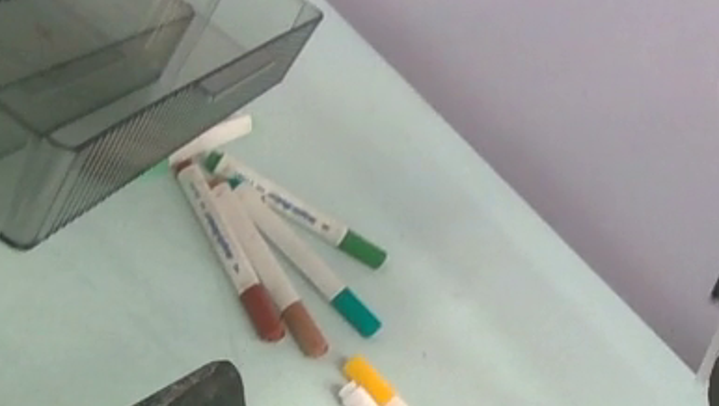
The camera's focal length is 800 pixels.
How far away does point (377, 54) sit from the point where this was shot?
780 mm
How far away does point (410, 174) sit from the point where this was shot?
640 mm
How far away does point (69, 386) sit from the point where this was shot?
335 mm
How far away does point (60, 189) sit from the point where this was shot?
284 mm
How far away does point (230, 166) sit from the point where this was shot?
493 mm
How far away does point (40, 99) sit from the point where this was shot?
381 mm
